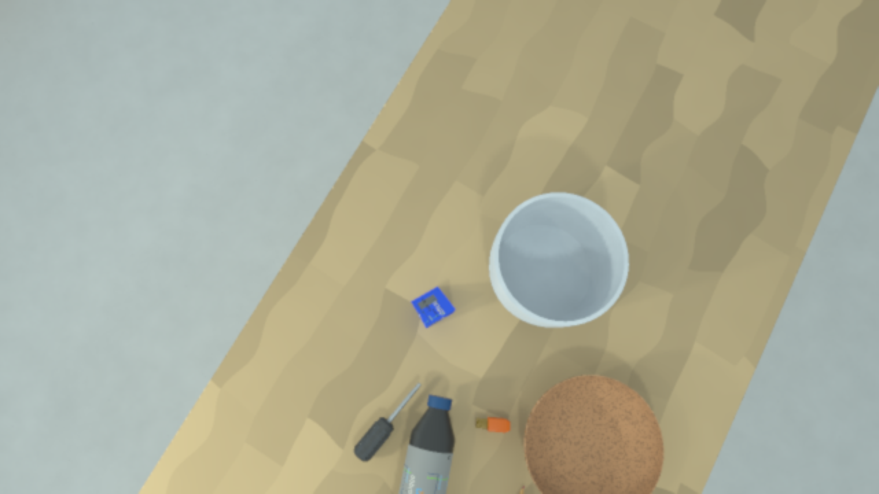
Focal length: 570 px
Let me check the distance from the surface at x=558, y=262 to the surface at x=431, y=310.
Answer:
185 mm
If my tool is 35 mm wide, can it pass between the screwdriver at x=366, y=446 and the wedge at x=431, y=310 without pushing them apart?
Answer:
yes
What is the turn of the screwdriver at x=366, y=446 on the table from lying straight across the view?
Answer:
50°
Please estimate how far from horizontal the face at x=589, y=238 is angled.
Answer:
83°
